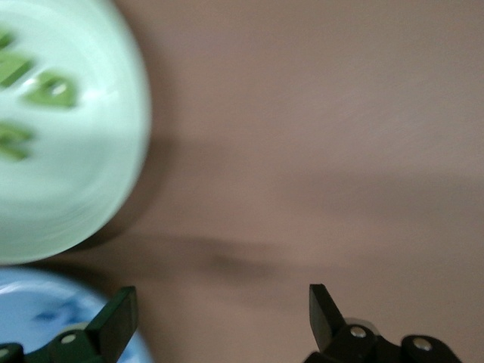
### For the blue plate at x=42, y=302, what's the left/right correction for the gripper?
From here, 14.9cm left.

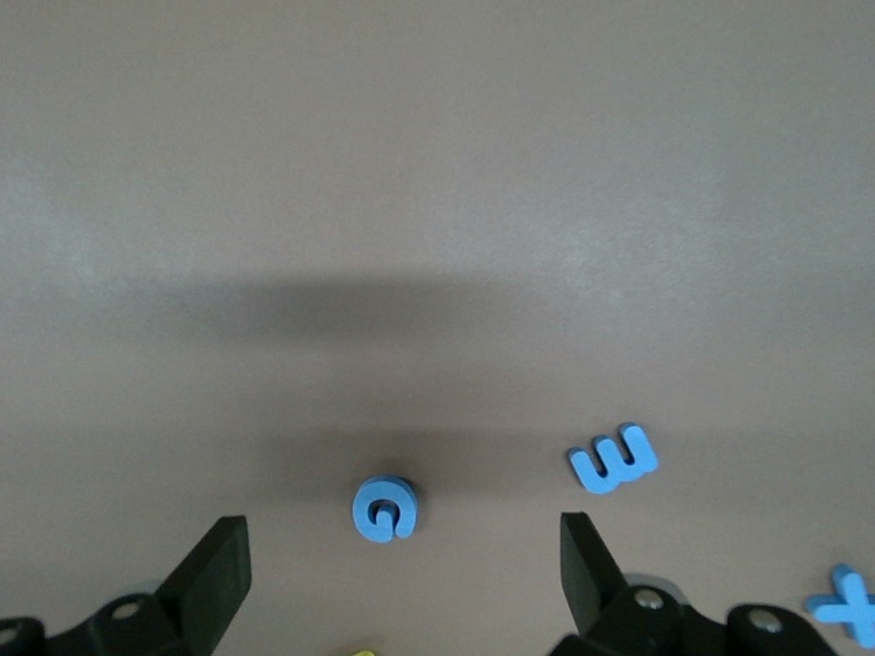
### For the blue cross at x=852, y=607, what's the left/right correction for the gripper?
From here, 20.5cm right.

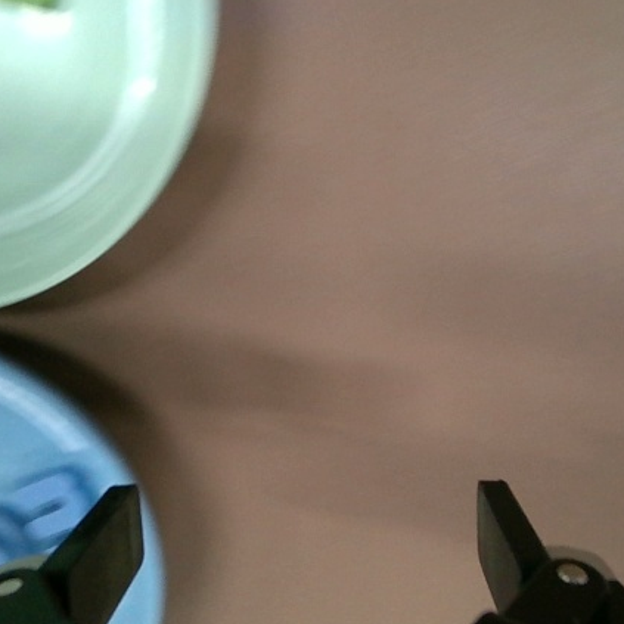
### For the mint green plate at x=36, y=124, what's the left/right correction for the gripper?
From here, 9.9cm left.

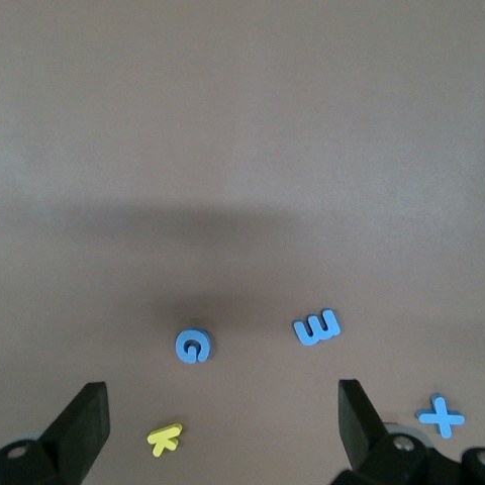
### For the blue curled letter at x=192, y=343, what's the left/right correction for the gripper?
From here, 4.0cm left.

